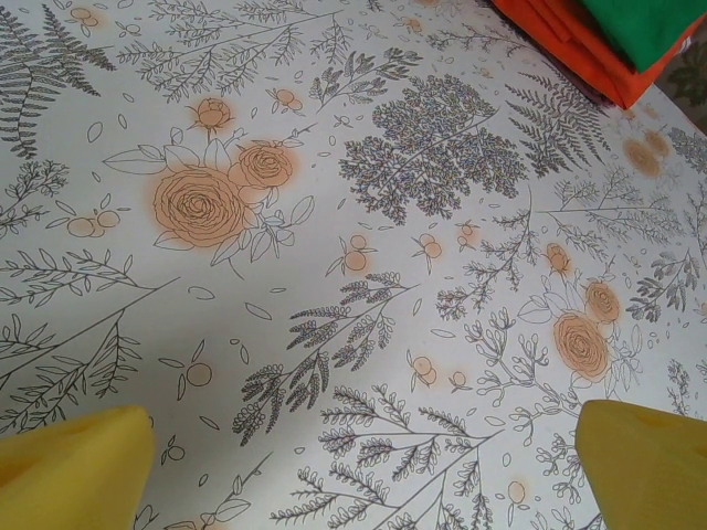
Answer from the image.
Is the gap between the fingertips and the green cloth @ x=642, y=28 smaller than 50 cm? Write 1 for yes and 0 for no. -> 1
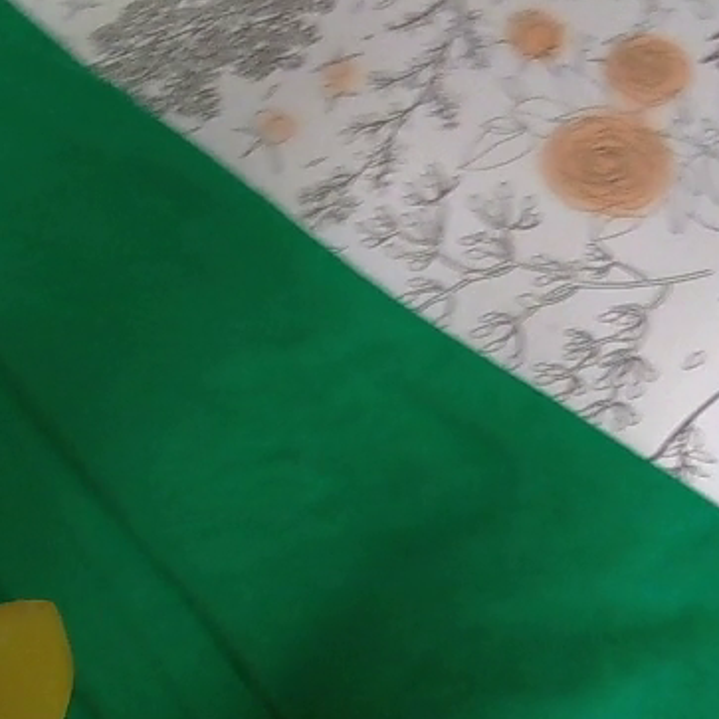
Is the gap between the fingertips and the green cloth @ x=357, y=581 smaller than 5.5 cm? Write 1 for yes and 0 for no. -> 0
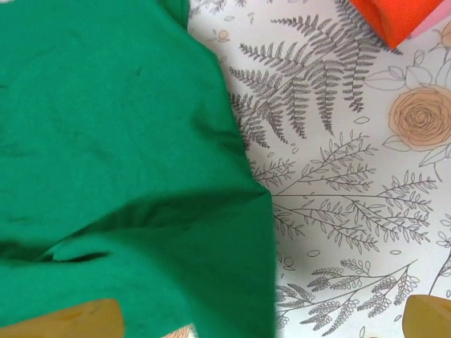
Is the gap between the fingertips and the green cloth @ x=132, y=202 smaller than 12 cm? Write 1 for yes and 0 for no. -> 0
